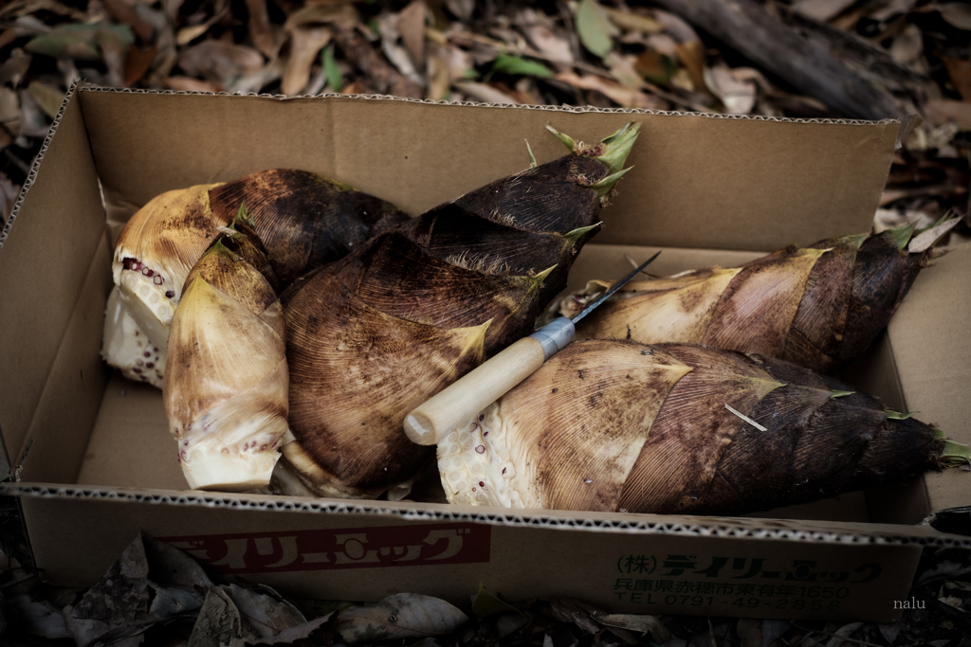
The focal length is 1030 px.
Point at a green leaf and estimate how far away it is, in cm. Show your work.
Location: (80, 41)
Opposite edges: (25, 46), (134, 35)
Apparent size = sqrt((134 - 25)^2 + (46 - 35)^2) = 110 px
True size: about 9.1 cm
Distance = focal length * true size / apparent size = 1030 * 9.1 / 110 = 85.2 cm
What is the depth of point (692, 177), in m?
0.735
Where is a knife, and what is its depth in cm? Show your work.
Location: (497, 375)
Opposite edges: (410, 438), (658, 253)
Apparent size = sqrt((658 - 410)^2 + (438 - 253)^2) = 309 px
True size: about 17.7 cm
Distance = focal length * true size / apparent size = 1030 * 17.7 / 309 = 59.0 cm
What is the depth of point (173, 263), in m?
0.655
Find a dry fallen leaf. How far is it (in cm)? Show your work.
Location: (613, 91)
Opposite edges: (557, 75), (666, 107)
Apparent size = sqrt((666 - 557)^2 + (107 - 75)^2) = 114 px
True size: about 10.3 cm
Distance = focal length * true size / apparent size = 1030 * 10.3 / 114 = 93.1 cm
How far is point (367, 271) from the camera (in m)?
0.614
